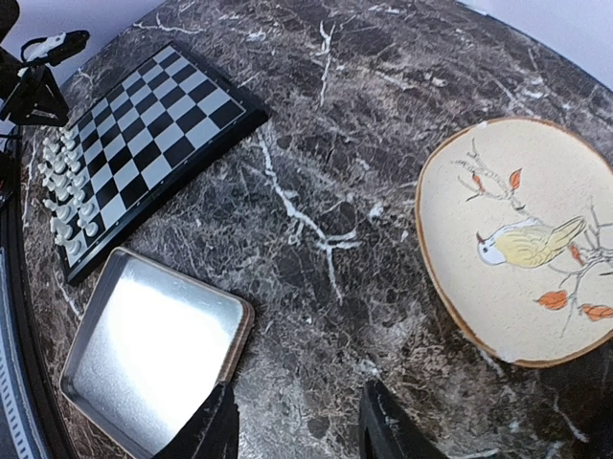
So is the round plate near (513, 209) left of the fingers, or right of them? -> right
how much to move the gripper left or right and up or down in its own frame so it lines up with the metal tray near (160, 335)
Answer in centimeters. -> 12.0cm left, 10.6cm down
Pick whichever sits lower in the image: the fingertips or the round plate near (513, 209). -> the fingertips
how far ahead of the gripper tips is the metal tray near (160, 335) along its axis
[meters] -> 0.131m
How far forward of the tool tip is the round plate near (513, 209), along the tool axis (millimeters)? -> 140mm
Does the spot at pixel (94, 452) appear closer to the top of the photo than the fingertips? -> no
